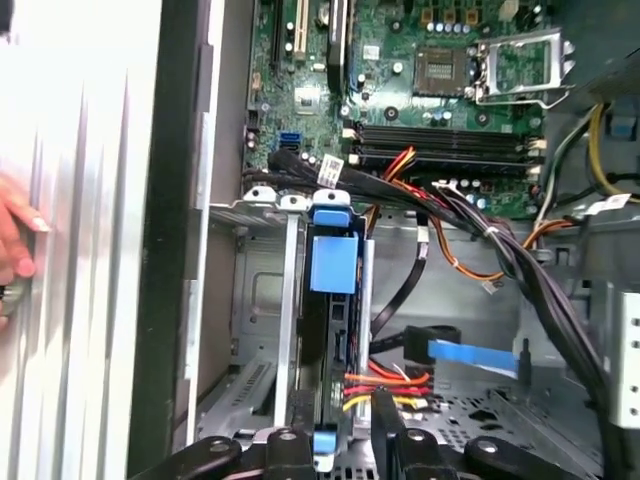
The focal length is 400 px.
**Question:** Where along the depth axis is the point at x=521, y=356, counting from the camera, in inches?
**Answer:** 10.9 in from the camera.

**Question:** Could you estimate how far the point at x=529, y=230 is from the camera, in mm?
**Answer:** Roughly 326 mm.

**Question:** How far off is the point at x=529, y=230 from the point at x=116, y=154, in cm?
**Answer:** Close to 36.3 cm.

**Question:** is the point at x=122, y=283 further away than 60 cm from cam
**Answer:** nope

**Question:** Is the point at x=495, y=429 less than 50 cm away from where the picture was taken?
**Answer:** yep

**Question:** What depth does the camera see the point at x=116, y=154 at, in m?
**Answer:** Approximately 0.353 m.

